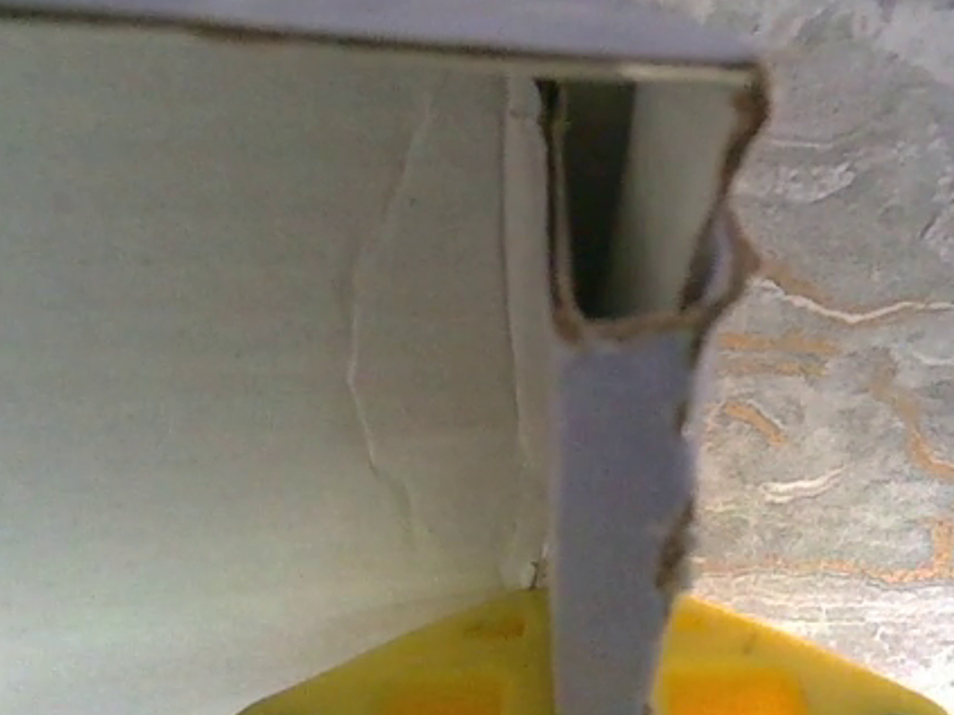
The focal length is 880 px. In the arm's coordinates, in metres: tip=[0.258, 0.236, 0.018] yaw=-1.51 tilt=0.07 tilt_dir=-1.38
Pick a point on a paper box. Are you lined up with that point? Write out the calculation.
Paper box: pixel (285, 301)
Where the gripper would land: (575, 530)
Offset right in the image ≈ -0.029 m
Offset up in the image ≈ 0.033 m
Image right, in the arm's axes = (cos(yaw), sin(yaw)) = (cos(-1.51), sin(-1.51)) = (0.061, -0.998)
Image up, in the arm's axes = (-sin(yaw), cos(yaw)) = (0.998, 0.061)
Move = offset right × image right + offset up × image up = -0.029 × (0.061, -0.998) + 0.033 × (0.998, 0.061) = (0.031, 0.031) m
Goal = tip + move = (0.258, 0.236) + (0.031, 0.031) = (0.289, 0.267) m
Distance to move = √(0.031² + 0.031²) = 0.044 m
Lined up (within 0.02 m)? 0.044 ≥ 0.02, so no
